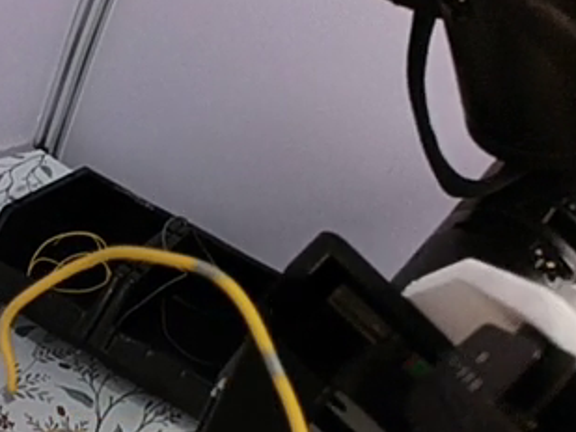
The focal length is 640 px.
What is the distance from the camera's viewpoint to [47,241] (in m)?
0.551

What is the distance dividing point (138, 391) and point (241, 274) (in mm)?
157

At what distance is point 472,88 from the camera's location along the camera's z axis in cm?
16.3

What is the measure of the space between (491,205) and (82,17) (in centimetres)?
71.1

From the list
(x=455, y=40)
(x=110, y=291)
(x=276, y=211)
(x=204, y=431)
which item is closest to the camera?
(x=204, y=431)

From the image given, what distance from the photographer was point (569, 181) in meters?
0.173

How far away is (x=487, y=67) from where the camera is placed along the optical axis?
154 millimetres

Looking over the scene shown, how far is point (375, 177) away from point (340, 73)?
12.3 cm

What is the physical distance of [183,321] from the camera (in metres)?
0.566

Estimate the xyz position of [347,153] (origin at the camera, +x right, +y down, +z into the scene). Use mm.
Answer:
(67, -70, 713)

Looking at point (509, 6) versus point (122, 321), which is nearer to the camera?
point (509, 6)

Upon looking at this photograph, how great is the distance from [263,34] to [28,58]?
29.0cm

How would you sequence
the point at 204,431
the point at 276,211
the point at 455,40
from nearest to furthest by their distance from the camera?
the point at 204,431
the point at 455,40
the point at 276,211

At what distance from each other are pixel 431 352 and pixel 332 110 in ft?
1.932

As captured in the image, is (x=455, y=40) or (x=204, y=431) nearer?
(x=204, y=431)

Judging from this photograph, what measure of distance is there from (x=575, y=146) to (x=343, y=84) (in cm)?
55.5

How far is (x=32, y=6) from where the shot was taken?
674 millimetres

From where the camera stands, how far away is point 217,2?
0.724 meters

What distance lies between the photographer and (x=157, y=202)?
814mm

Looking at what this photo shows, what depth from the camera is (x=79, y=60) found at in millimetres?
786

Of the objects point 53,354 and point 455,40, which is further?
point 53,354

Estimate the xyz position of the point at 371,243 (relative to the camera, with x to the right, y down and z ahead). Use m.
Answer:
(0.096, 0.031, 0.727)

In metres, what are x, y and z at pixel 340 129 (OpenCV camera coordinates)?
(0.059, -0.097, 0.710)
